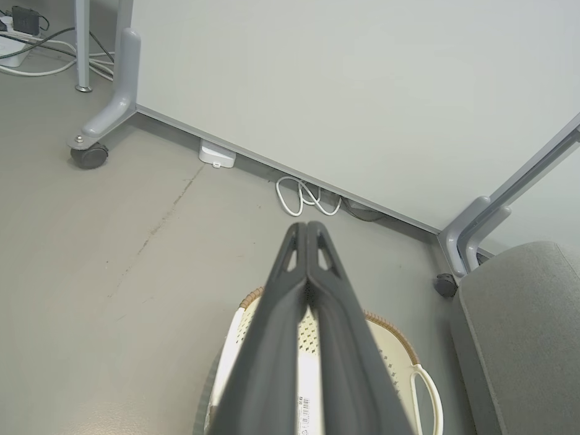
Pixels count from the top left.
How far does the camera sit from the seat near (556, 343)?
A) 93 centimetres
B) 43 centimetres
B)
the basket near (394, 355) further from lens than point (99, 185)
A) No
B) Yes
A)
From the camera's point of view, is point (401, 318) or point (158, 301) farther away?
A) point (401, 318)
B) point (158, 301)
A)
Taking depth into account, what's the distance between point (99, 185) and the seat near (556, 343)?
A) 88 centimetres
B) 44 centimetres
A)
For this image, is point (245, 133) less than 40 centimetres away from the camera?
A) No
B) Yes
A)
